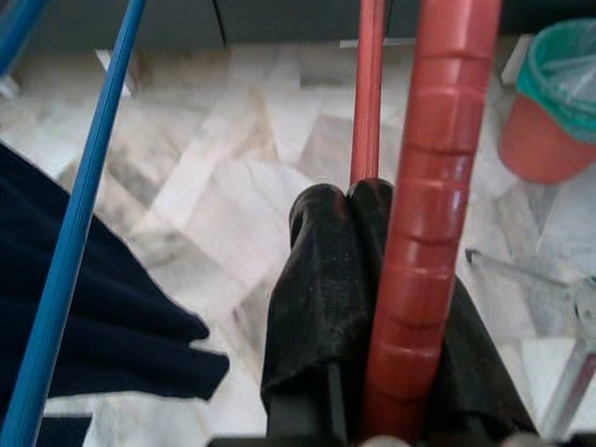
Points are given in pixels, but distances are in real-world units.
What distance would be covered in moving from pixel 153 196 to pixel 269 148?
32.9 cm

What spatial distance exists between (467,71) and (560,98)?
0.792 metres

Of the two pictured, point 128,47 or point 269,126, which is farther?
point 269,126

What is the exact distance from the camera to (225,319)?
80.4 centimetres

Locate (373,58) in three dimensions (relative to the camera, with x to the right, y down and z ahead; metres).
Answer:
(0.023, -0.050, 0.118)

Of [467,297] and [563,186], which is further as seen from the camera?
[563,186]

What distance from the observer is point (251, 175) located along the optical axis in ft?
3.233

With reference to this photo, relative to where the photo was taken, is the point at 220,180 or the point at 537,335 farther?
the point at 220,180

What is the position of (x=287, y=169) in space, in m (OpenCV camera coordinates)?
(-0.030, -0.126, 0.983)

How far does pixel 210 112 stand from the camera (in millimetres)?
1113

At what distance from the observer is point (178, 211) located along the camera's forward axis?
0.946 meters

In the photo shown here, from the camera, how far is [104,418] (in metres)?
0.725

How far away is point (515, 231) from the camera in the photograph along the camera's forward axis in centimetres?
85.6

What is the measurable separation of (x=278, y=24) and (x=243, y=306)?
24.38 inches

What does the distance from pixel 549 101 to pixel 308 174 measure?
52.7 cm

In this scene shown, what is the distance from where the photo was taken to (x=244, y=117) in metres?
1.090

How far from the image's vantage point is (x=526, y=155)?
82.4cm
